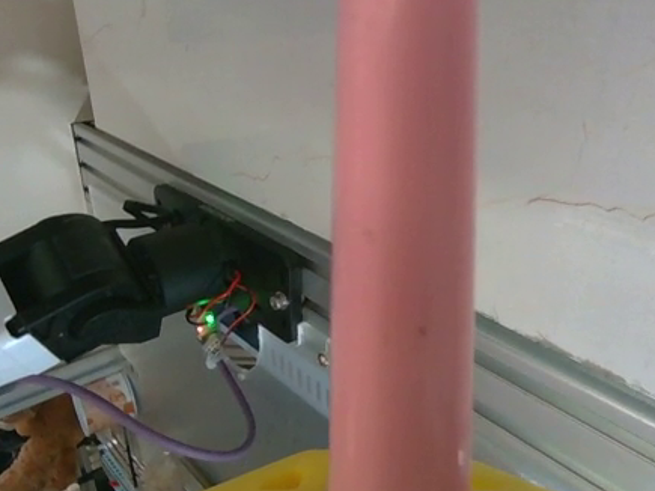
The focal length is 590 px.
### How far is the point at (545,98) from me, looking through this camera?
Around 22.6 cm.

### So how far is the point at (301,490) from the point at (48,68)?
Around 67.7 cm.

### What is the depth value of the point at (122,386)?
Around 77.5 cm.

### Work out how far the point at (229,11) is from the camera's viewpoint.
Around 37.9 cm.

